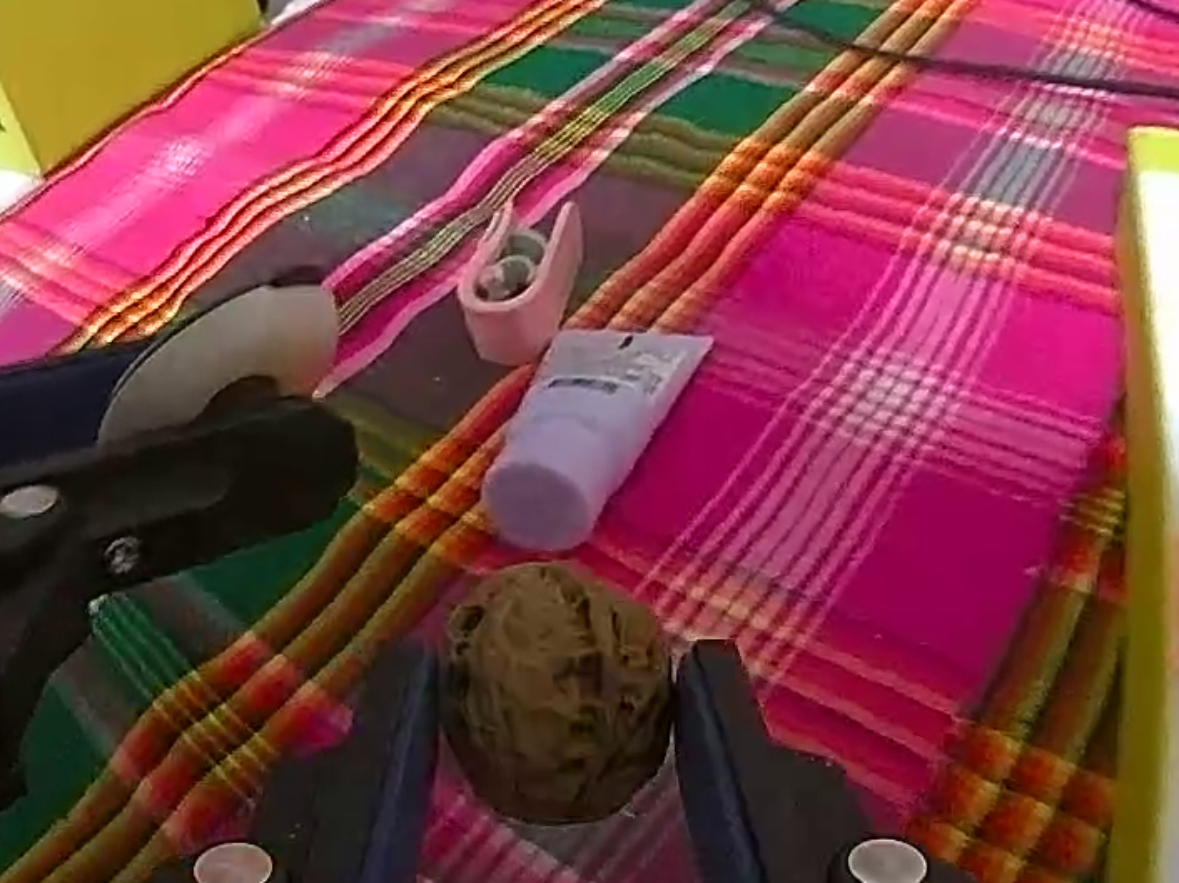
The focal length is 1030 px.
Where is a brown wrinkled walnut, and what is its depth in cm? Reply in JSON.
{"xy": [555, 693], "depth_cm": 11.1}
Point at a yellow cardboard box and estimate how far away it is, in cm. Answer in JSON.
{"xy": [87, 30], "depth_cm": 39.1}
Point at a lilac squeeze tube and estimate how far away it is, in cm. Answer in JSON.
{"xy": [592, 418], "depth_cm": 20.0}
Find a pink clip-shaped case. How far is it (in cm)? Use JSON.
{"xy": [525, 284], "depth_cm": 25.2}
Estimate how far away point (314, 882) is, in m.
0.08
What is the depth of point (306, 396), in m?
0.14
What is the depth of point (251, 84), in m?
0.41
